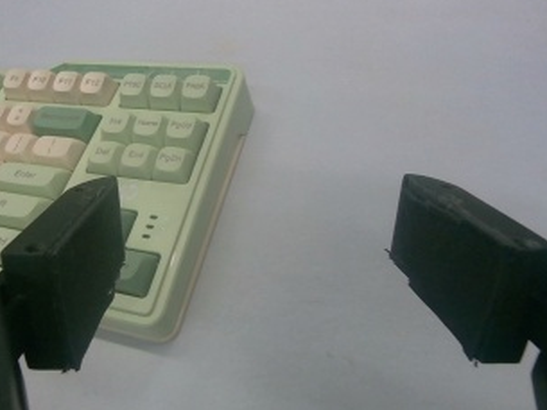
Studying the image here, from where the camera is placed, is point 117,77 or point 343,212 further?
point 117,77

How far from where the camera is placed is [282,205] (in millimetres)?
207

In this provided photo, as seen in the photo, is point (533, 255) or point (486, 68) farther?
point (486, 68)

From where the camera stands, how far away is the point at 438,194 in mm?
93

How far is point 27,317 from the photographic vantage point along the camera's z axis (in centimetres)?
6.6

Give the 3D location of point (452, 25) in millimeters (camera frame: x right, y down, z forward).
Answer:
(123, -124, 282)

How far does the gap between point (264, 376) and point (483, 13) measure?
0.932ft

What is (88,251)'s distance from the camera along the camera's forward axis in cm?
7.7

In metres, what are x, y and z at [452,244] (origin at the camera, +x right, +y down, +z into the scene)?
(0.037, 0.008, 0.085)

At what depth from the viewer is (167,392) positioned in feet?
0.51

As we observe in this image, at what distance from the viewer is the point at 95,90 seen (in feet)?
0.69

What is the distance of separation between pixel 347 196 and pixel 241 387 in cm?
10.6

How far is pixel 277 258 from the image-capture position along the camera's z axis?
0.19 metres

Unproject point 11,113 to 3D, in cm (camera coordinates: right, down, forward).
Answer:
(-15.2, -5.3, 21.0)

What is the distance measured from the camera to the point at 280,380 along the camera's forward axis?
158 mm

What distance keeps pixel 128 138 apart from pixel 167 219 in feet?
0.18

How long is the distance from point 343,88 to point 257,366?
177 millimetres

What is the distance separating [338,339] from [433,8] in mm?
255

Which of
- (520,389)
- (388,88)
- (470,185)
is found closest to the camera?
(520,389)

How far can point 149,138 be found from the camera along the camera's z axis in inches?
7.57

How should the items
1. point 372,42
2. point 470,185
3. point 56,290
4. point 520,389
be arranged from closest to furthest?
point 56,290 → point 520,389 → point 470,185 → point 372,42

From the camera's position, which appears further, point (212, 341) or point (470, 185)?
point (470, 185)

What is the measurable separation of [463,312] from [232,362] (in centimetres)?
10.6
